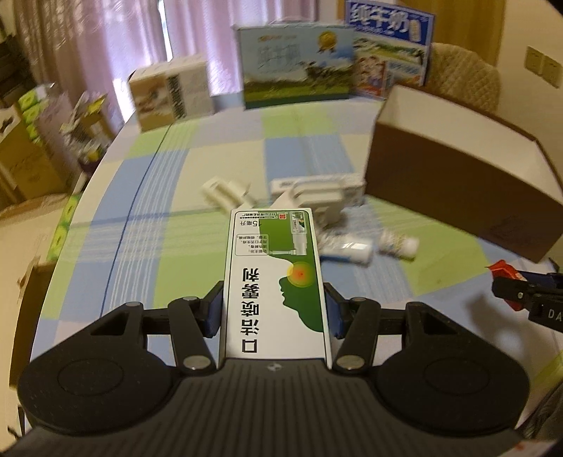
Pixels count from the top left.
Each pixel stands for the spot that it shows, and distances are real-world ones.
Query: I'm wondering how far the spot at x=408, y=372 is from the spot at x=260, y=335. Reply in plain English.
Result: distance from the spot at x=260, y=335 to the spot at x=408, y=372 is roughly 6.7 cm
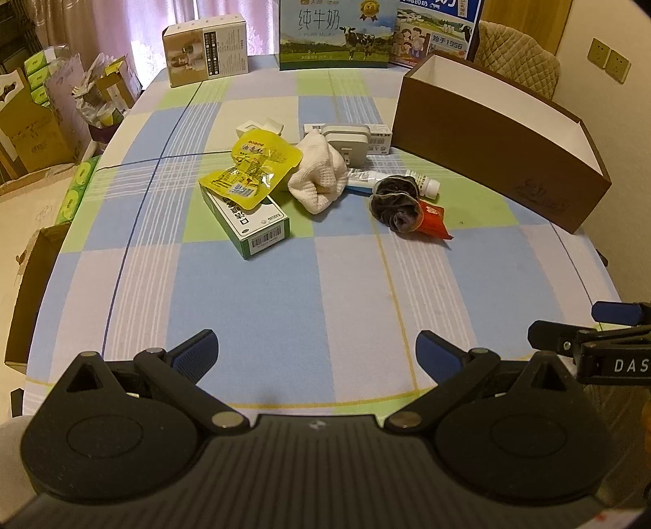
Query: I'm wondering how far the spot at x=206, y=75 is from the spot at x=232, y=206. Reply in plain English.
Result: distance from the spot at x=232, y=206 to the spot at x=206, y=75 is roughly 46.2 cm
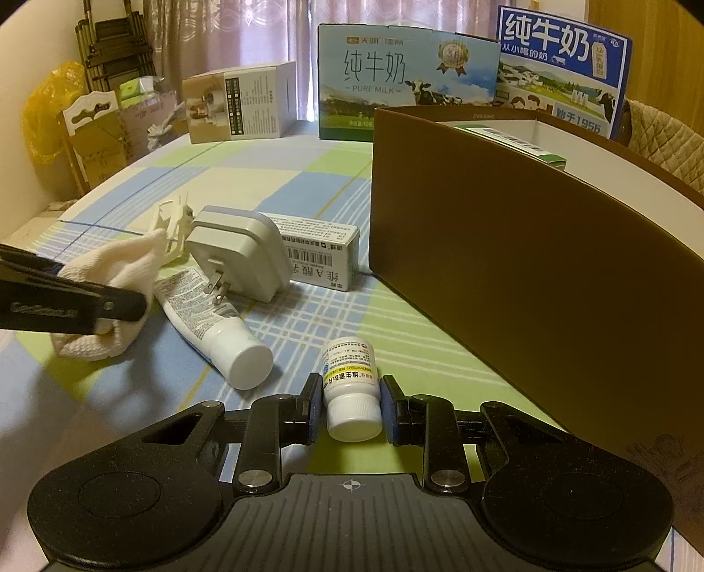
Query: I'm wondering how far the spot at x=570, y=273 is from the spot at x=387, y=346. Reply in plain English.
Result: distance from the spot at x=387, y=346 to the spot at x=570, y=273 is roughly 11.2 cm
